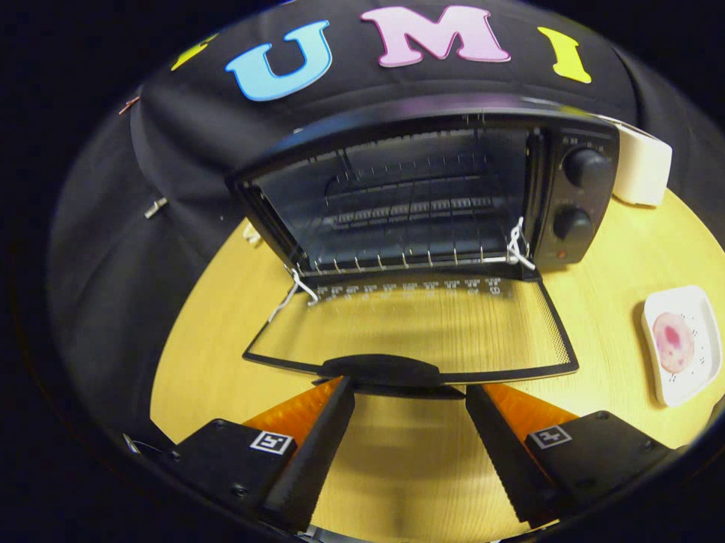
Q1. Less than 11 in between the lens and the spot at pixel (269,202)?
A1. yes

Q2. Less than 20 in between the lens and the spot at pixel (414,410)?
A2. yes

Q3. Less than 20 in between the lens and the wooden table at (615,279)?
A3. yes

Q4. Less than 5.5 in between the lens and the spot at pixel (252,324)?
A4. no

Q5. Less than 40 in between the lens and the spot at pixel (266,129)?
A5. yes

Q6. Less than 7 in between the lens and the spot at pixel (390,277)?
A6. no

